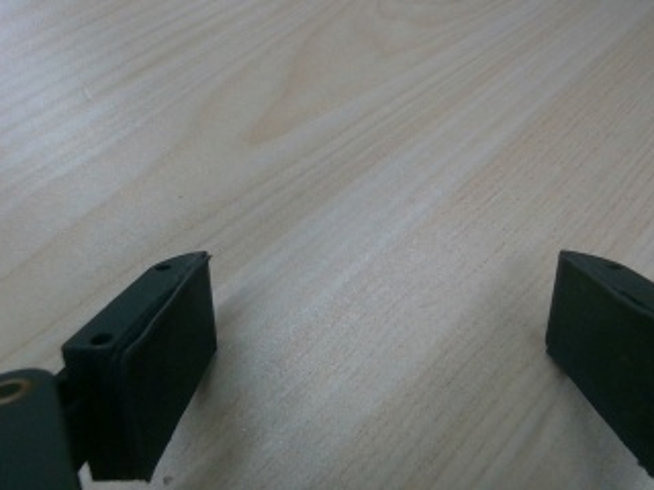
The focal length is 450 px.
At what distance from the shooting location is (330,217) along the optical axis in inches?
4.78

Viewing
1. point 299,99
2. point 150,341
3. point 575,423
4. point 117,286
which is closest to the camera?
point 150,341

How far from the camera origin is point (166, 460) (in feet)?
0.308

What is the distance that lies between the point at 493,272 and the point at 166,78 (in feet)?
0.399

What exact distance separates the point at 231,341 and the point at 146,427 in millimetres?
40

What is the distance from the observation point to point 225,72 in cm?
15.1

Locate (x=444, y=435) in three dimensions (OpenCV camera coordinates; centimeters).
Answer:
(2.5, 4.1, 9.4)

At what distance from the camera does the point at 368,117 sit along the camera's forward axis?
5.48 inches

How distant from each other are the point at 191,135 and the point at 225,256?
0.045m

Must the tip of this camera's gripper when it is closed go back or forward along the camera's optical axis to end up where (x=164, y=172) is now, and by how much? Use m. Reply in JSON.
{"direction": "forward", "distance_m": 0.018}

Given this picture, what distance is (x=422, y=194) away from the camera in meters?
0.124

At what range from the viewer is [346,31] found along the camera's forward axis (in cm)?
16.1

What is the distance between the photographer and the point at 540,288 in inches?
4.28

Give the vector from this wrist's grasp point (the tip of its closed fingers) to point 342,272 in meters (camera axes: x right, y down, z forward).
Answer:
(-0.011, -0.001, 0.000)

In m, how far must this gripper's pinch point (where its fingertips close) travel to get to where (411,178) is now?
0.032

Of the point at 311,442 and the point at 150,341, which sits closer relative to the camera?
the point at 150,341

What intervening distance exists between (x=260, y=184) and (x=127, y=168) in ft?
0.130

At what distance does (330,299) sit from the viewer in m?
0.110

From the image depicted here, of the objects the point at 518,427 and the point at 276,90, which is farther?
the point at 276,90

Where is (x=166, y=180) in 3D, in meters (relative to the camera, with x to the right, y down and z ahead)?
(-0.046, -0.018, 0.129)

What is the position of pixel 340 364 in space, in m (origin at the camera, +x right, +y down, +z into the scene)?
(0.003, 0.027, 0.102)

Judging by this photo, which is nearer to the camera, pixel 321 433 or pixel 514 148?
pixel 321 433

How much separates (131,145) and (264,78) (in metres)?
0.048

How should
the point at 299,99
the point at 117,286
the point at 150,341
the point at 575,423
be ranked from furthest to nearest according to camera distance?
the point at 299,99 > the point at 117,286 > the point at 575,423 > the point at 150,341

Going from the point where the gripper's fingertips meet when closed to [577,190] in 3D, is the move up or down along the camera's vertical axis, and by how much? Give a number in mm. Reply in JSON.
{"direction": "up", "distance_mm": 23}

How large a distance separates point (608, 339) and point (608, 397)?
0.033ft

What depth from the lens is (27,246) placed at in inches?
4.73
